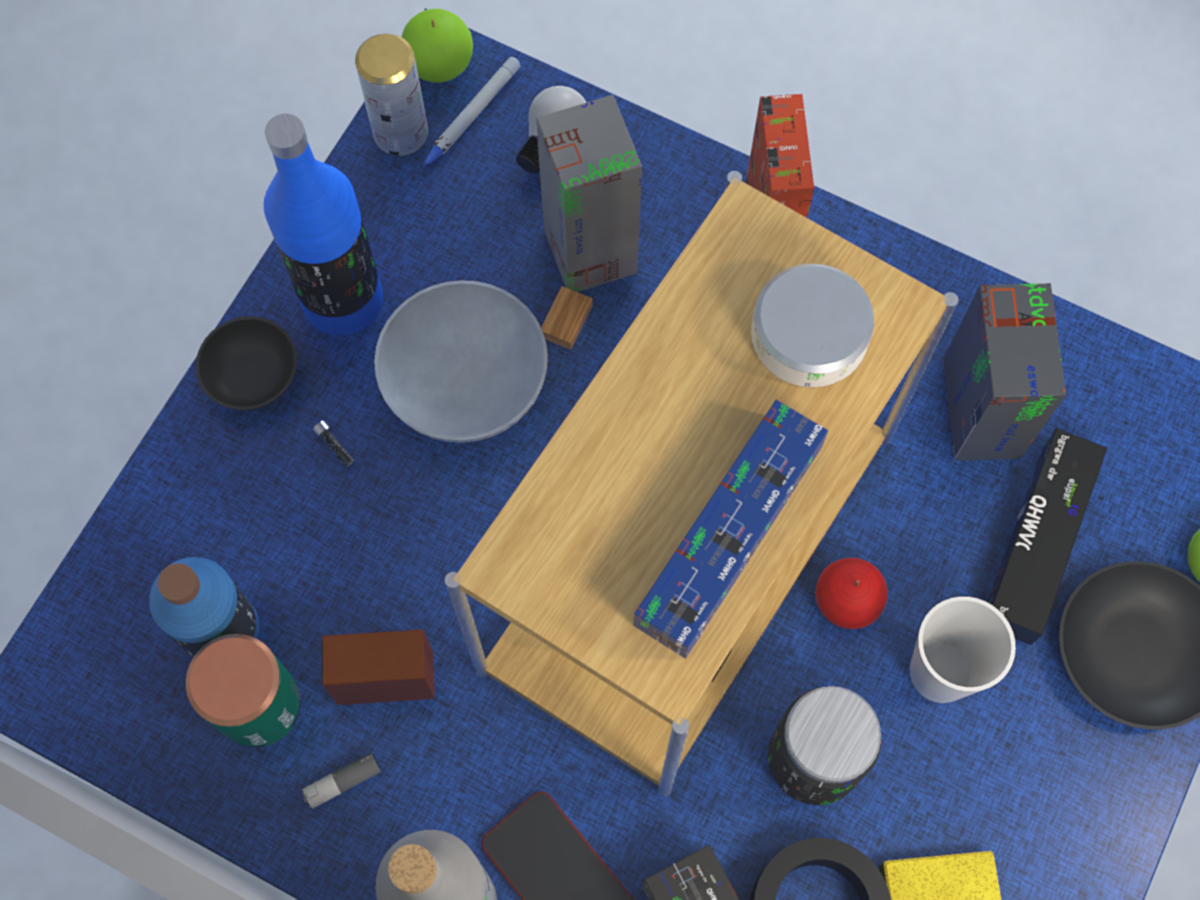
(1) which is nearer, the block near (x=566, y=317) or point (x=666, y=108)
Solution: block near (x=566, y=317)
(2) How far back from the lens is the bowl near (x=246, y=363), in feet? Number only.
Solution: 5.0
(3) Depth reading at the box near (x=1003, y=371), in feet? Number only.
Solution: 4.4
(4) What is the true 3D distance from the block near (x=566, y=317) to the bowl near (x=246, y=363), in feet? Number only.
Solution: 1.0
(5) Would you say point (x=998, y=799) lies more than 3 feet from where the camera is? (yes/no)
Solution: yes
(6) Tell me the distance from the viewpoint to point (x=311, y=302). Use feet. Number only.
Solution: 4.8
